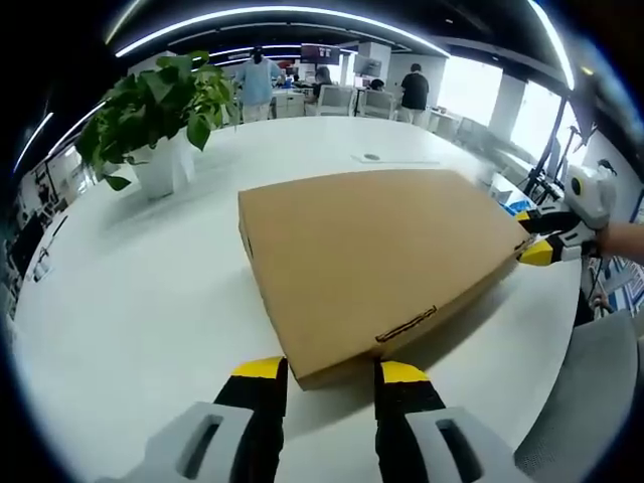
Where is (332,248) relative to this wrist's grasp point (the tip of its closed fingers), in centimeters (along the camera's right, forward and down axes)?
(0.3, 0.5, -5.9)

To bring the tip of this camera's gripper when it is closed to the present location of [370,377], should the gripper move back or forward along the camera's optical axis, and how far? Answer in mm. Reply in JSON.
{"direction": "forward", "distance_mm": 37}

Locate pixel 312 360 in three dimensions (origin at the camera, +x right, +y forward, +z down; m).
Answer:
(-0.009, 0.088, 0.044)

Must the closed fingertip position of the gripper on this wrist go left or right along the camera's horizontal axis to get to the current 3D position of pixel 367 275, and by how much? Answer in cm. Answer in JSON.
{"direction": "right", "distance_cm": 2.3}

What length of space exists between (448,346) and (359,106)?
3319mm

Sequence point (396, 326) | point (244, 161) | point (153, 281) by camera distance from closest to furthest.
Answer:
1. point (396, 326)
2. point (153, 281)
3. point (244, 161)

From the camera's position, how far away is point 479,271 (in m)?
0.130

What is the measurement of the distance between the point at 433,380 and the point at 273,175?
0.411m

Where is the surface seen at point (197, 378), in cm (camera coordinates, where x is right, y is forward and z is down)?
(-12.0, 14.1, 10.4)

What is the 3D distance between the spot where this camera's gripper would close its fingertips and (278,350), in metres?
0.070

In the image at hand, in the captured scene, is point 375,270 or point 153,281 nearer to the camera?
point 375,270

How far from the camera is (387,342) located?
3.93 inches

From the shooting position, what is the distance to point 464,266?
0.132m

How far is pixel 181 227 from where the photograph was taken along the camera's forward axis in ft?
0.870

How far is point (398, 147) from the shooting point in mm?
582

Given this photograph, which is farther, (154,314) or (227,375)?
(154,314)

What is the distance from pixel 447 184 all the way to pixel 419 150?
0.508 meters

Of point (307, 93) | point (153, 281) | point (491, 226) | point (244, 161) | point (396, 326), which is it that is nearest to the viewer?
point (396, 326)

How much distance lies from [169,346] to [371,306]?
0.652 feet

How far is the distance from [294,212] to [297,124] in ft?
2.465

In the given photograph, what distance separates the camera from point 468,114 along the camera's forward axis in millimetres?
2994

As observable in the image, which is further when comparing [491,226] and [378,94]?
[378,94]

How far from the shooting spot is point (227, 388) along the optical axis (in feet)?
0.225

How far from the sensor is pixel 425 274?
12.4 centimetres

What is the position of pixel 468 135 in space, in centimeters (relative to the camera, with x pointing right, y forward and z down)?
(267.8, 296.8, -249.1)

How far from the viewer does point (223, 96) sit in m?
0.284

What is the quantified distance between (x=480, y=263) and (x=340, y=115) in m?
2.769
